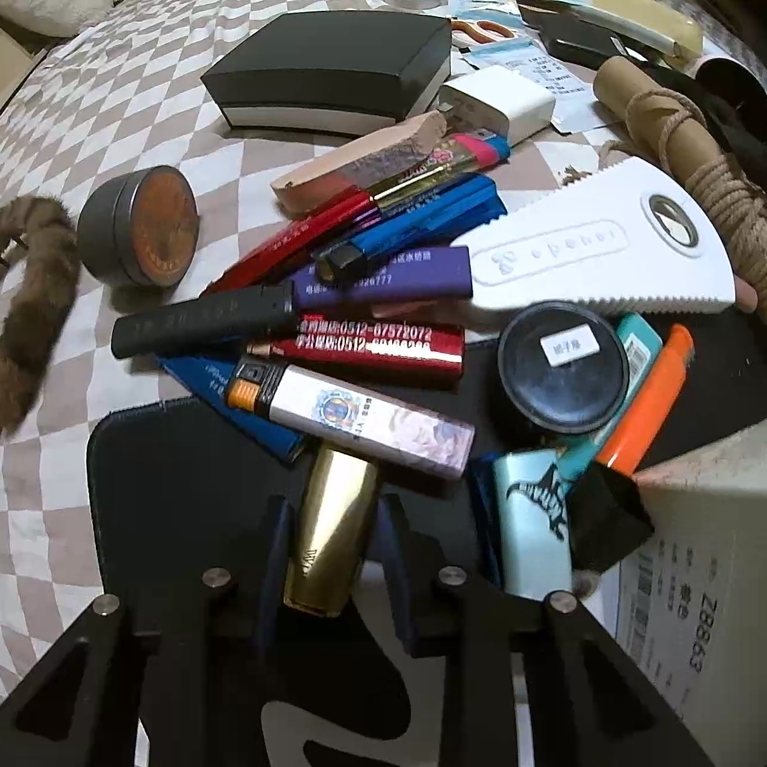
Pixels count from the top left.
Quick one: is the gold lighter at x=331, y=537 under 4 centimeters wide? Yes
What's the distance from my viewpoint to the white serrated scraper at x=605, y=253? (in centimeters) 10 centimeters
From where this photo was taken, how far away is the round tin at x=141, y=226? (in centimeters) 12 centimeters
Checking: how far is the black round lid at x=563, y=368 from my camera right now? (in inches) 4 inches
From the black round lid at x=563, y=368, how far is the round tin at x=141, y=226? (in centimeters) 16 centimeters
